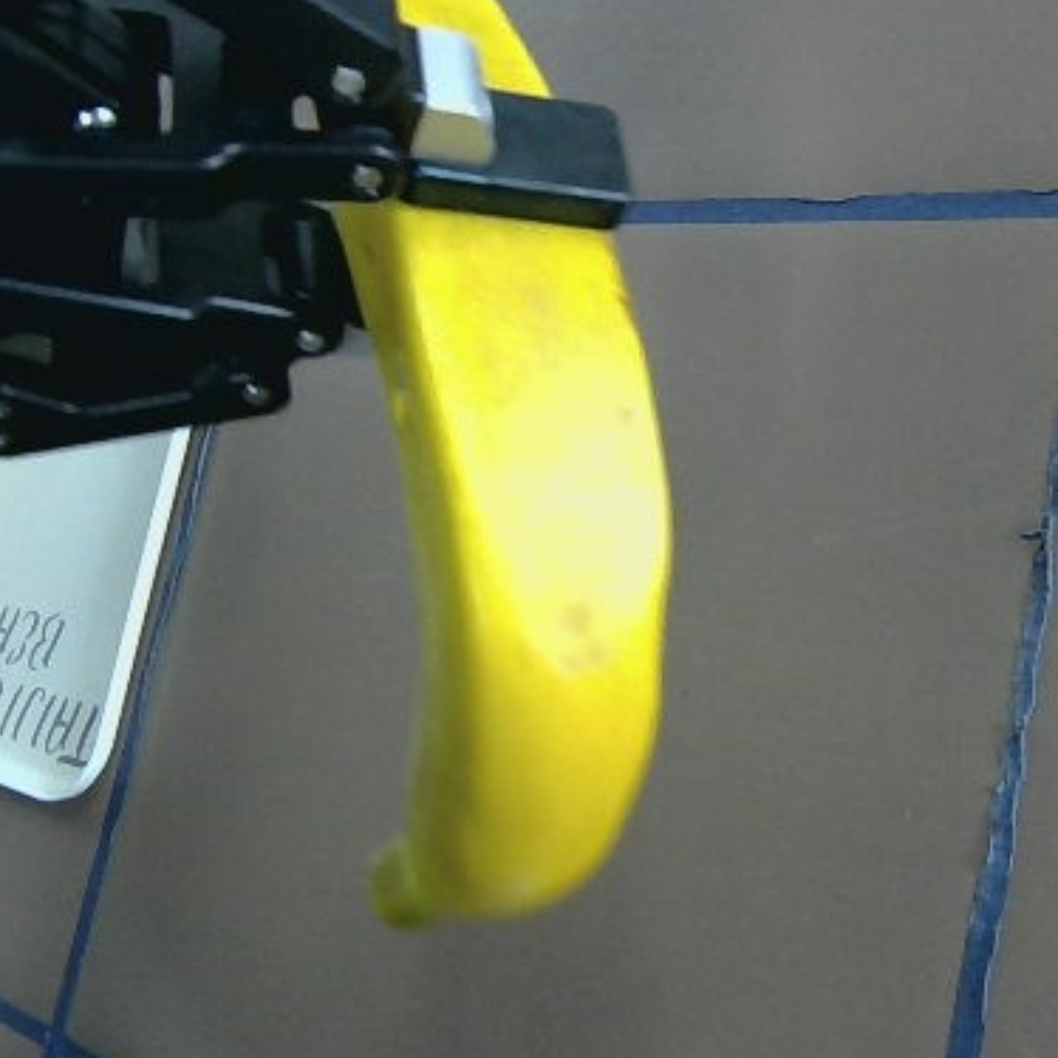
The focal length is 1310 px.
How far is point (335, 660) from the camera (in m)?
0.56
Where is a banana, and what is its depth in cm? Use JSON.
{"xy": [502, 329], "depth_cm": 18.4}
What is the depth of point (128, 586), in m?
0.64
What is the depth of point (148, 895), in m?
0.59
